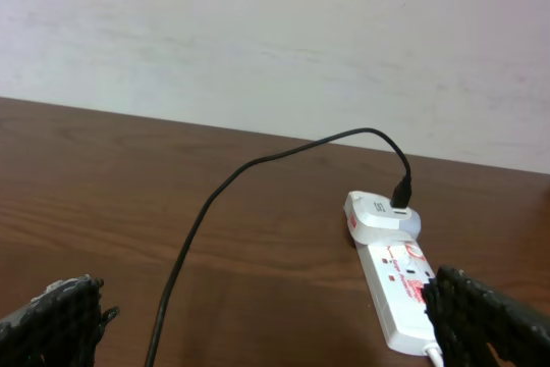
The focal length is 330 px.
1. how far forward must the claw go to be level with the white adapter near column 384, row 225
Reply in plain English.
Around 21.3 cm to go.
2. The white adapter, relative to the gripper: left side or right side? Reply in plain English.
The answer is right.
